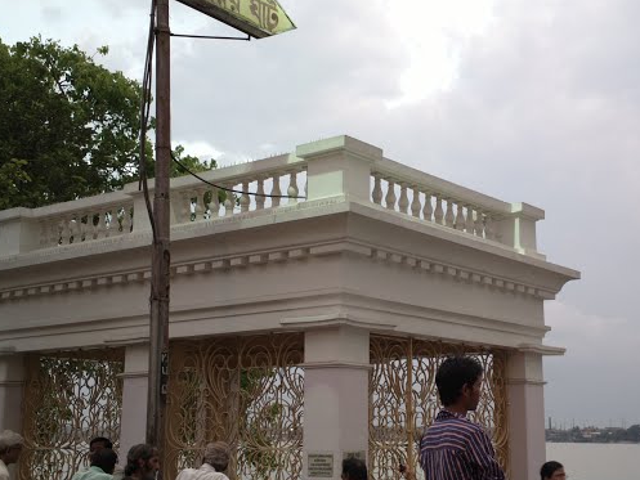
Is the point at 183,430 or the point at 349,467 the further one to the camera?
the point at 183,430

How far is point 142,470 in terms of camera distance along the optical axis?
701 centimetres

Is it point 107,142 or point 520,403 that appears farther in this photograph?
point 107,142

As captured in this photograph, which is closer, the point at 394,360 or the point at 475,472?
the point at 475,472

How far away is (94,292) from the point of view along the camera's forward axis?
11146 mm

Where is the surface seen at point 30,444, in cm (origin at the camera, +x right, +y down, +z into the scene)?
(-360, 256, 1195)

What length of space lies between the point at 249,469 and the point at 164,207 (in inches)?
146

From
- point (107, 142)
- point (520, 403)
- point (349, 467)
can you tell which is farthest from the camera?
point (107, 142)

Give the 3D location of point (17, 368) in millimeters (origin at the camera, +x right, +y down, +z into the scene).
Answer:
(-3791, 1624, 12089)

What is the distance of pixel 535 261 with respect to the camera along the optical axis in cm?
1105

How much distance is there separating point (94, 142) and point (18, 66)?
221cm

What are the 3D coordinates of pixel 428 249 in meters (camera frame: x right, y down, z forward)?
(1.12, 0.09, 9.66)

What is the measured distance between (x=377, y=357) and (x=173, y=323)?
222 cm

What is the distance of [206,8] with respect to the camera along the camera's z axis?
328 inches

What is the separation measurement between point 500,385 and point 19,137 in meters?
12.2

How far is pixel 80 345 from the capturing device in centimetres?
1110

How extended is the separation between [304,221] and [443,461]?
4774 mm

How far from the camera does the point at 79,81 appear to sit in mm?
20698

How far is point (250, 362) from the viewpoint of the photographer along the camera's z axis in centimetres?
1020

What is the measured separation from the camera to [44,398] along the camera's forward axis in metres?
12.2

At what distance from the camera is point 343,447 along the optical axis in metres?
8.59

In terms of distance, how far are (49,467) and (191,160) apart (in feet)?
40.5

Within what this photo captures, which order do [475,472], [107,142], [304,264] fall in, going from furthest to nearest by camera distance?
1. [107,142]
2. [304,264]
3. [475,472]
